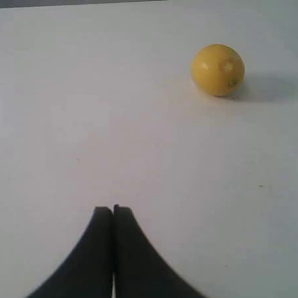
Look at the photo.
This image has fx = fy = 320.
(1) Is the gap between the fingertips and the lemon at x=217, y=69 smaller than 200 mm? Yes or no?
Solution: no
